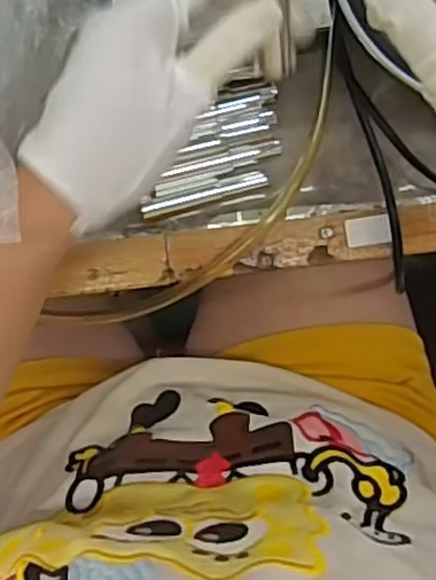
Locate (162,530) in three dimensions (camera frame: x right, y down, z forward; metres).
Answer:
(-0.027, 0.109, 0.351)

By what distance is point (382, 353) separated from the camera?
0.53m

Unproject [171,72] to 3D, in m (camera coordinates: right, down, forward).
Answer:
(-0.019, -0.089, 0.276)

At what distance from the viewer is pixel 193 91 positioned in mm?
279

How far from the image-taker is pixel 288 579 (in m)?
0.29

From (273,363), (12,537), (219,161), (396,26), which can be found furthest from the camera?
(273,363)

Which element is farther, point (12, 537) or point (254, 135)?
point (254, 135)

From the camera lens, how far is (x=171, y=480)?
424 mm

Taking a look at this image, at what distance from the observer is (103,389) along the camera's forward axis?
0.50 m

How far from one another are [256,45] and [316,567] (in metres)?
0.21

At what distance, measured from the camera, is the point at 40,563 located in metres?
0.31

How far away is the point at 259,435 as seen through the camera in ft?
1.43

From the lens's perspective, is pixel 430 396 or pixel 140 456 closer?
pixel 140 456

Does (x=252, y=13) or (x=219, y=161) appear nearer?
(x=252, y=13)

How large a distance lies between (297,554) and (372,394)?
23.0 cm

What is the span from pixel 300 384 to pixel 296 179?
0.17 m

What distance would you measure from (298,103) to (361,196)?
6.8 centimetres

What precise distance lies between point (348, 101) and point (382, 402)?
218 mm

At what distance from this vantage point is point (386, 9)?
0.26 meters

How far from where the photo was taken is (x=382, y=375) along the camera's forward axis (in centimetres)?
52.7

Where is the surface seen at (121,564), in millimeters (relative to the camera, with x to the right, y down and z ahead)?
(-39, 106, 299)

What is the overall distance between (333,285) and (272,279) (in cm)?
4.6

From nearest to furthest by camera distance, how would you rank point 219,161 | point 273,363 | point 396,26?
1. point 396,26
2. point 219,161
3. point 273,363
